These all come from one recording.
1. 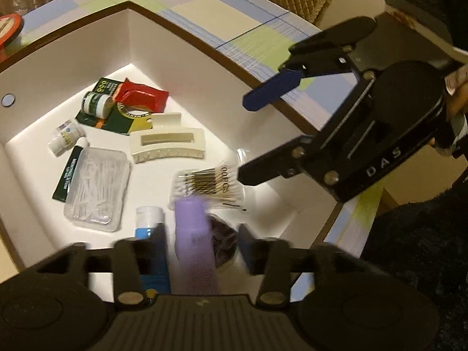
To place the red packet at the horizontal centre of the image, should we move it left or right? Right.
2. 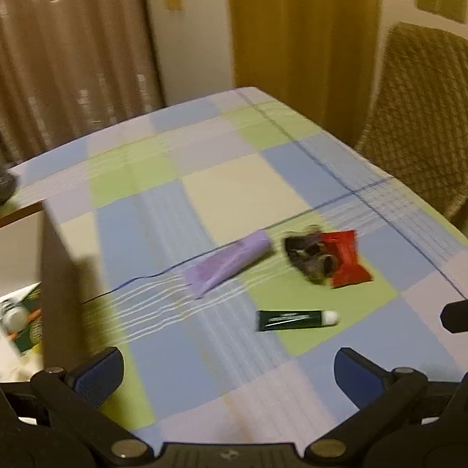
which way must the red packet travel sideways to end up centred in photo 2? Left.
